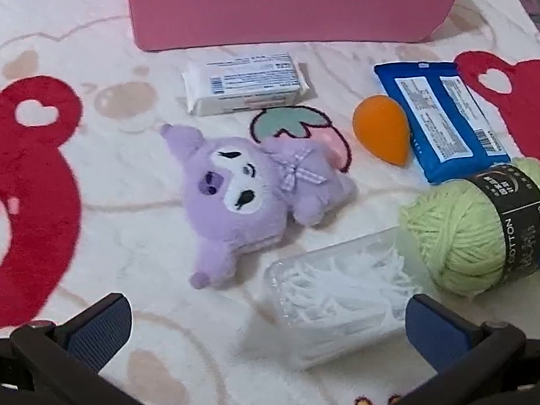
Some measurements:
If the image is covered over from the top downward, is the purple plush toy hidden before the white tissue packet at [248, 83]?
A) yes
B) no
=> B
Suppose I rotate this shot 90° counterclockwise to make it portrait. Will the purple plush toy sit lower or higher in the frame than the blue snack packet at [456, 142]?
A) higher
B) lower
=> B
Facing the camera, which way do I nudge the blue snack packet at [456, 142] so it gets nearer the purple plush toy, my right or left?
A) left
B) right
=> B
Approaching the white tissue packet at [248, 83] to sweep it apart from the orange makeup sponge: come at it from the left or right, in camera terms?
A) right
B) left
=> A
Which should a helper touch first if told to work through the objects from left to right in this photo, the orange makeup sponge or the white tissue packet at [248, 83]?
A) the white tissue packet
B) the orange makeup sponge
=> A
